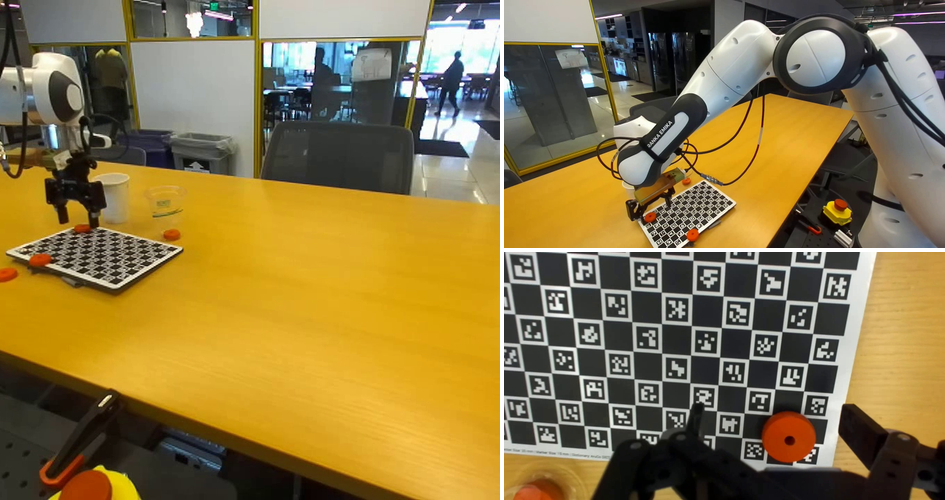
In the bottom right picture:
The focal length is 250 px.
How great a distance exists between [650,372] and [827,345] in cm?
12.2

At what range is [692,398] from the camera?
0.597 ft

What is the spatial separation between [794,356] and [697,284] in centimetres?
7.9

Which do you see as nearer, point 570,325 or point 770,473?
point 770,473

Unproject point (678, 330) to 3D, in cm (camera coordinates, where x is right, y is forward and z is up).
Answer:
(-3.1, 16.9, 3.1)

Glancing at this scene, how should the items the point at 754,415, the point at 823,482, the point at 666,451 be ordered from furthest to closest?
the point at 754,415 → the point at 666,451 → the point at 823,482

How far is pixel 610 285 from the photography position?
163 mm

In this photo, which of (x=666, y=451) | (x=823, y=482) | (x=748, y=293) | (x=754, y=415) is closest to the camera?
(x=823, y=482)

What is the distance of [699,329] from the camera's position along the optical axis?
0.168 m

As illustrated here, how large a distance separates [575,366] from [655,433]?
0.074 meters

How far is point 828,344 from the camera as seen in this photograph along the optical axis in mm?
167

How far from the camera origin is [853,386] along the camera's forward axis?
0.612ft

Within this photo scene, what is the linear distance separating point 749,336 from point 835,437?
9.8cm

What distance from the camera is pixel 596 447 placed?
197mm

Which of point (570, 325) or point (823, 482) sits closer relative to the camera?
point (823, 482)

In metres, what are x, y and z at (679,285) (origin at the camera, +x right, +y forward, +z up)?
(-0.030, 0.161, 0.059)

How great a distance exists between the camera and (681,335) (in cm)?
17.0

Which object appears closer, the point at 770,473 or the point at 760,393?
the point at 770,473

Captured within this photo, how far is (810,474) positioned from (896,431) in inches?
2.30

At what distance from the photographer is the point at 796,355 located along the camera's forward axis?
170mm

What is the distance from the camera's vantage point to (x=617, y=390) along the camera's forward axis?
18.3 cm

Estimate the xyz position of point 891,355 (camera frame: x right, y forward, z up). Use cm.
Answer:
(11.8, 18.1, 1.6)

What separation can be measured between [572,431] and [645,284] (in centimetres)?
12.5
